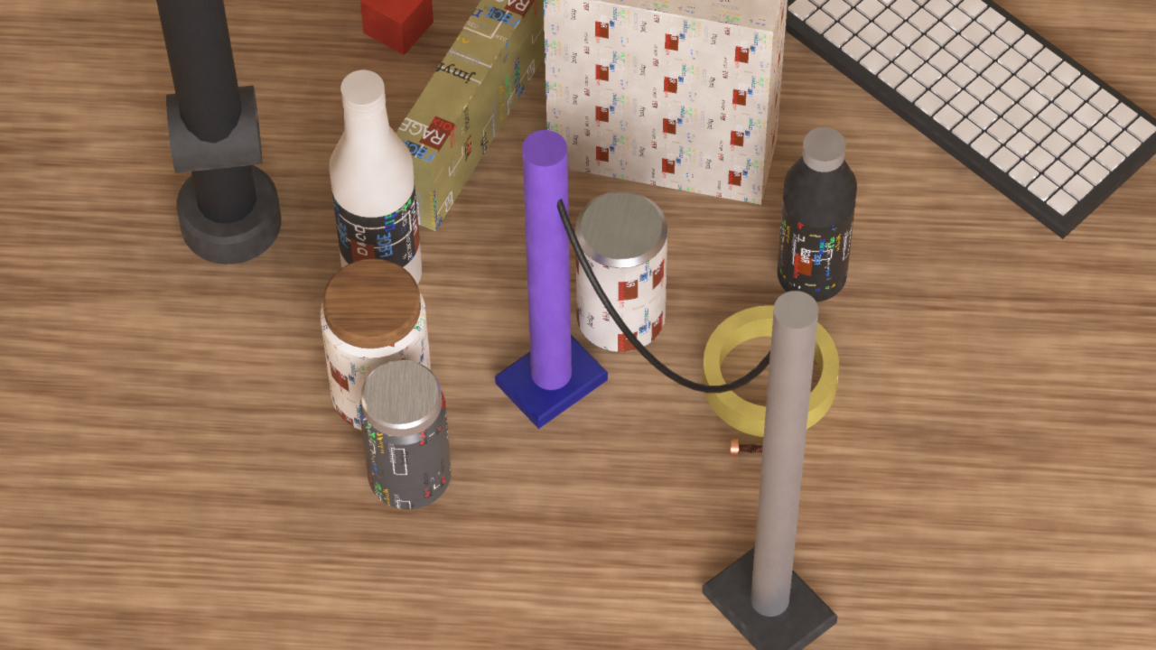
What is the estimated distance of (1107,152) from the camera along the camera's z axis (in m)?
2.470

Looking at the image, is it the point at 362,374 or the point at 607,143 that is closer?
the point at 362,374

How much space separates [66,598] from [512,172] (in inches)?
18.95

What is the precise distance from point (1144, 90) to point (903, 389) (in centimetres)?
33.9

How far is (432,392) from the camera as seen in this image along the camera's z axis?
2.243 meters

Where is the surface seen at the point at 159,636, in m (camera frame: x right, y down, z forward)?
(-0.294, 0.219, 2.274)

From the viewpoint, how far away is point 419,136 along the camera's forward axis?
2392mm

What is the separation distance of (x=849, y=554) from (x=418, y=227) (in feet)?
1.390

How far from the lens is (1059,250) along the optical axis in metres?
2.443

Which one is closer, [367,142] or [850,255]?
[367,142]

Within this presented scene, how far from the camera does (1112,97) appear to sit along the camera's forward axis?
98.35 inches

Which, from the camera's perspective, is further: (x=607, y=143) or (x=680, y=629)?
(x=607, y=143)

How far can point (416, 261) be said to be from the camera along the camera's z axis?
7.898 ft

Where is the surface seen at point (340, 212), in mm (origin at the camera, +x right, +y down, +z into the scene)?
(-171, -81, 2339)

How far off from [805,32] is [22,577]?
744 millimetres

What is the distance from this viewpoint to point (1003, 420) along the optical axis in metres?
2.363

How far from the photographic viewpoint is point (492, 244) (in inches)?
96.46

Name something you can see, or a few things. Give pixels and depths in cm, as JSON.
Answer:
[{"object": "bottle", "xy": [373, 181], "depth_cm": 229.7}, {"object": "can", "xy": [622, 269], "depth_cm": 229.8}]
